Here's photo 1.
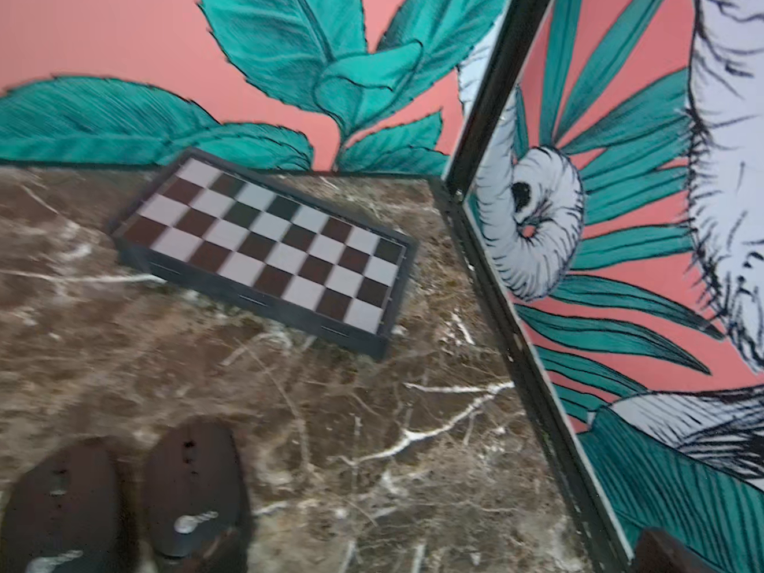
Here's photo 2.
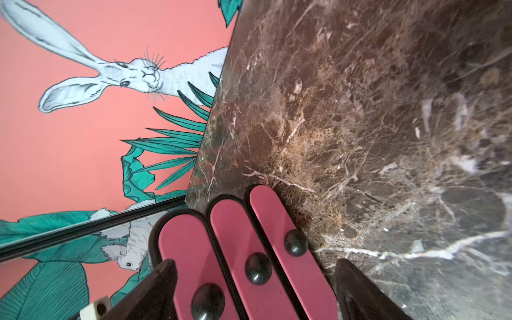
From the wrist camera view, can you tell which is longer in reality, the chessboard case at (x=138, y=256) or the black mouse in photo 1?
chessboard case
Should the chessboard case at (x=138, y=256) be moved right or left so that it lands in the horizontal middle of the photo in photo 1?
right
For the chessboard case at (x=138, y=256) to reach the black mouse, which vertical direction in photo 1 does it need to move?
down
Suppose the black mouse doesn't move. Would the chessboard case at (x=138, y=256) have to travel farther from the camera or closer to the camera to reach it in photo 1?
closer
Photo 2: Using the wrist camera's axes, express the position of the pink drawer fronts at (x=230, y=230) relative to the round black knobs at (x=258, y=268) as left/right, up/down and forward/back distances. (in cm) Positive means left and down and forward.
[+3.4, -2.5, +3.5]
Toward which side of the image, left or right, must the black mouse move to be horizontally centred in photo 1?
right
